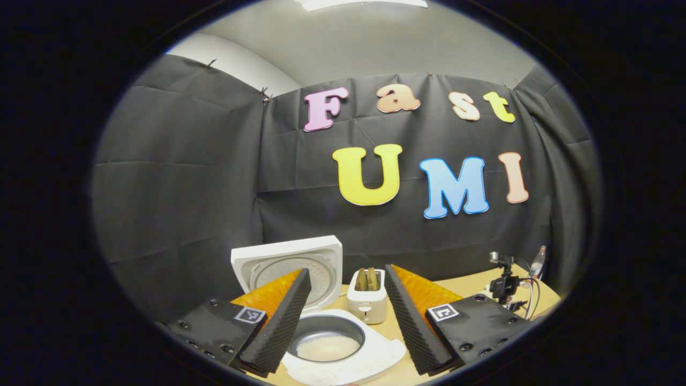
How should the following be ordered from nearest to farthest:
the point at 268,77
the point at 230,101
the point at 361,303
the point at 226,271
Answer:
the point at 361,303 → the point at 226,271 → the point at 230,101 → the point at 268,77

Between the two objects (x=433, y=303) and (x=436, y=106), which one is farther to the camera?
(x=436, y=106)

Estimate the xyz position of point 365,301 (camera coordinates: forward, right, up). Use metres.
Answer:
(0.447, 0.069, -0.384)

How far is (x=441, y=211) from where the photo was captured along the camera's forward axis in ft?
2.369

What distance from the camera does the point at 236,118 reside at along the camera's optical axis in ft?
2.640

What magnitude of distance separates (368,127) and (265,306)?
95.8 centimetres

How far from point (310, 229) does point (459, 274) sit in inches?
34.36

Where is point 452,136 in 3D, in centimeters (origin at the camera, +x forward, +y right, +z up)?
(71.6, 56.9, 35.0)

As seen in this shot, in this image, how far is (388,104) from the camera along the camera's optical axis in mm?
848

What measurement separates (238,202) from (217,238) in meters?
0.261

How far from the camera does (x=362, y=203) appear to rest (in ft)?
2.768

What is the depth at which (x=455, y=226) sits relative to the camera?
0.690 metres

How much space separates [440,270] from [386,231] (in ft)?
1.294

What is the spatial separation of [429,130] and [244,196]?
109.9 cm

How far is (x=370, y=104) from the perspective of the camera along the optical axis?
880 mm

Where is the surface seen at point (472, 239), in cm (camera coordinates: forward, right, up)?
(65.1, 64.6, -25.1)

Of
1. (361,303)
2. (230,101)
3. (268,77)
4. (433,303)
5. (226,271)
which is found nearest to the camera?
(433,303)

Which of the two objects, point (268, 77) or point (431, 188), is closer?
point (431, 188)

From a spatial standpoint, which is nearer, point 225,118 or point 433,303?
point 433,303

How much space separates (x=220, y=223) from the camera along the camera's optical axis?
68.1 centimetres

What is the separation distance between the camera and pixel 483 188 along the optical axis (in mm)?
648

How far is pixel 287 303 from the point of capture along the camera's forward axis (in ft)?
0.289

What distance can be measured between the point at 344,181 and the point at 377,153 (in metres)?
0.239
